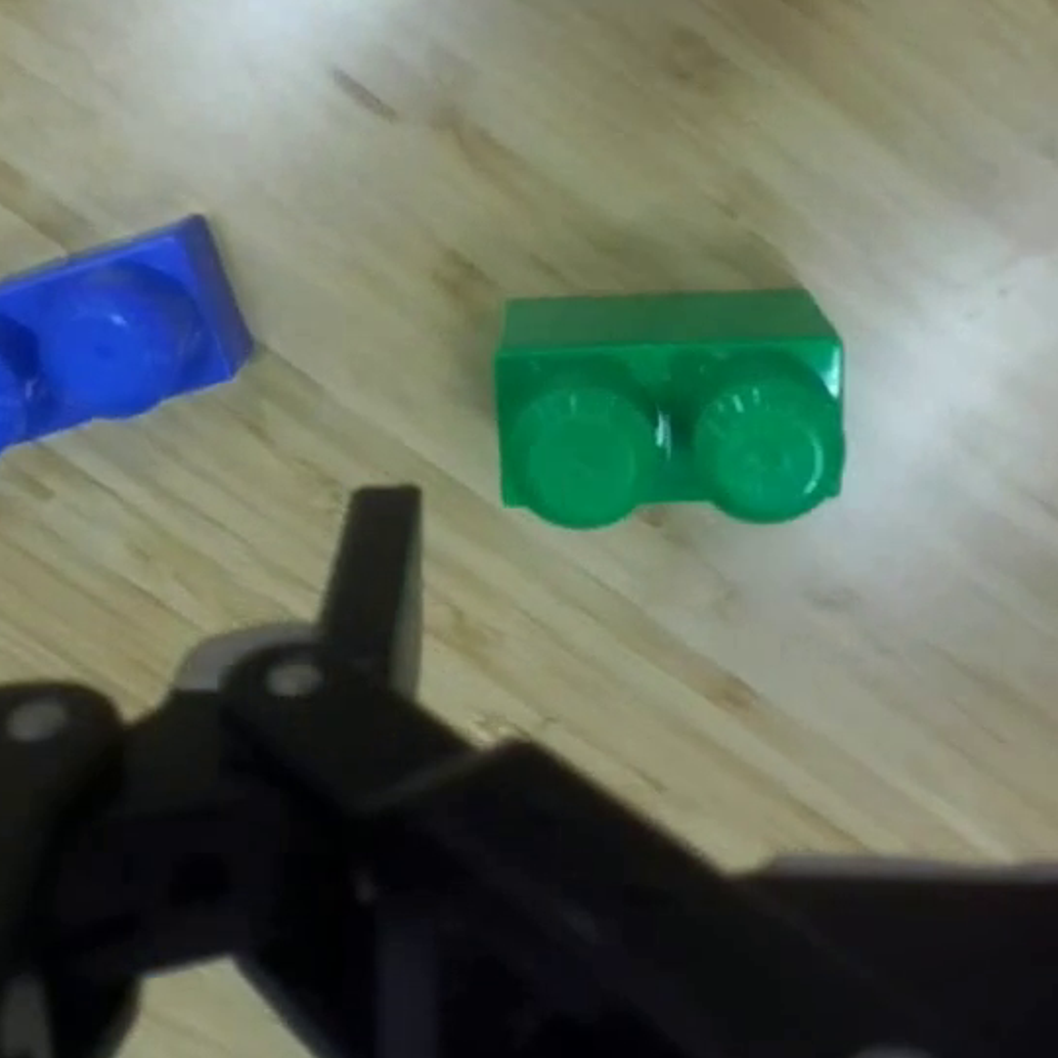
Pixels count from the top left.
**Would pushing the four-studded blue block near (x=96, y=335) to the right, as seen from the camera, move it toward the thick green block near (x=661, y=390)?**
Yes

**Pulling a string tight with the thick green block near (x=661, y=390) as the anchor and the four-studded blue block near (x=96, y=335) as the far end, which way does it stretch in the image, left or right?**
Left

